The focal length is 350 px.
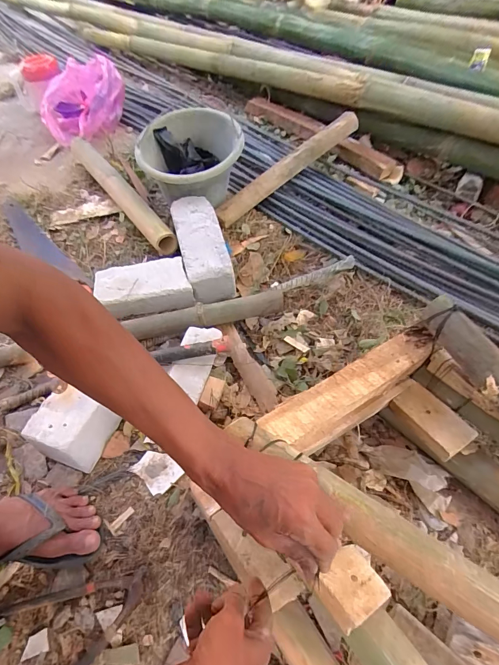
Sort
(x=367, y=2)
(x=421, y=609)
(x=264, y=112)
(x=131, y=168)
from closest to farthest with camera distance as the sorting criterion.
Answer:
(x=421, y=609)
(x=131, y=168)
(x=264, y=112)
(x=367, y=2)

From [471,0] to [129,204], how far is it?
1450 mm

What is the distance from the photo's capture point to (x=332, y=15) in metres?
1.74

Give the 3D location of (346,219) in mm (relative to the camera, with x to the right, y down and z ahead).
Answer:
(234, -275, 995)

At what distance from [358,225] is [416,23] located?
3.108ft

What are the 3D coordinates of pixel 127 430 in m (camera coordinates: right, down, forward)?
(-0.231, 0.186, 0.615)

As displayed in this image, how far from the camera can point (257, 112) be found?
53.54 inches

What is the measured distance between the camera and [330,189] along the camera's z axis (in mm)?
1070

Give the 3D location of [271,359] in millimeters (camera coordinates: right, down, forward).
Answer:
(39, 65, 748)

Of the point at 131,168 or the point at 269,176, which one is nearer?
the point at 269,176

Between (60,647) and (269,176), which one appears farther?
(269,176)

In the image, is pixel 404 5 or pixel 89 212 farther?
pixel 404 5

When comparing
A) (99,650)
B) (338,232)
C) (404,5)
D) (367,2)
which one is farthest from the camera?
(367,2)

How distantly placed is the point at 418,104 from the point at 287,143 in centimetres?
35.3

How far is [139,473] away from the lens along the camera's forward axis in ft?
1.86

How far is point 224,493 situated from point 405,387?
16.20 inches

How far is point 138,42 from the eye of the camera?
5.485 feet

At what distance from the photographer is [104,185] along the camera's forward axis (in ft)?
3.37

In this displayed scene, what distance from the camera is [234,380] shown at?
0.71 meters

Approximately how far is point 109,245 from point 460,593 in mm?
956

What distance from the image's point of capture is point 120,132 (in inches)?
51.83

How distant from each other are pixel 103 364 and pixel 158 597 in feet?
1.29

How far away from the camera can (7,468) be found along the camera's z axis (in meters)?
0.56
